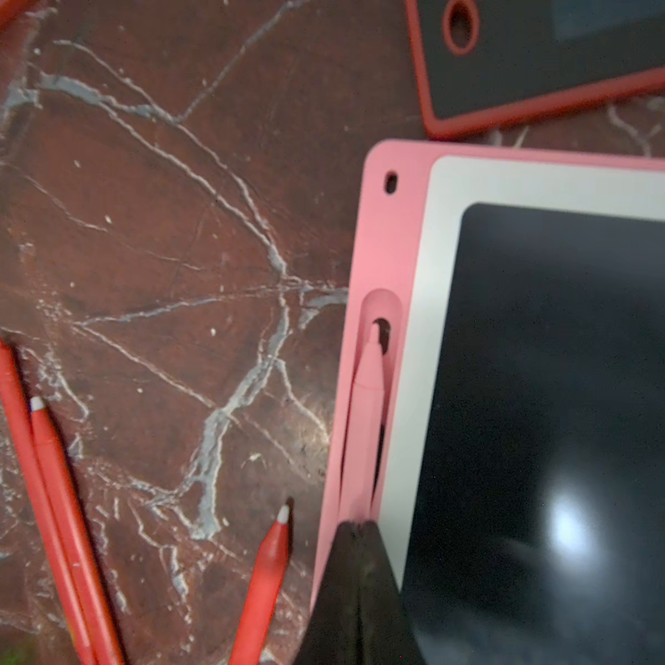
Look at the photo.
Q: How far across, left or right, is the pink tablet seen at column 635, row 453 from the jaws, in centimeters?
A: 6.1 centimeters right to line up with the pink tablet seen at column 635, row 453.
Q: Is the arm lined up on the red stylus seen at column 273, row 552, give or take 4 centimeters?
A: yes
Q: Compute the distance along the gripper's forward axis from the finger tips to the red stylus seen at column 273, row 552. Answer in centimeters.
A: Roughly 0.7 centimeters.
